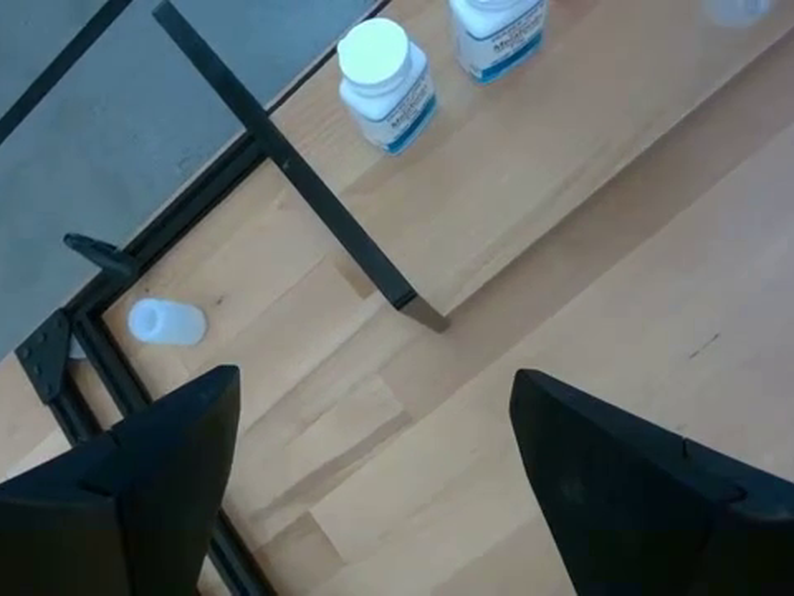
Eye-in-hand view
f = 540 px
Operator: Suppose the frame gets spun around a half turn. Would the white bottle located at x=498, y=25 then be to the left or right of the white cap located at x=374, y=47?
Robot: left
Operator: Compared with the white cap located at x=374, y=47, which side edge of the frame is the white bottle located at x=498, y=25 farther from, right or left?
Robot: left
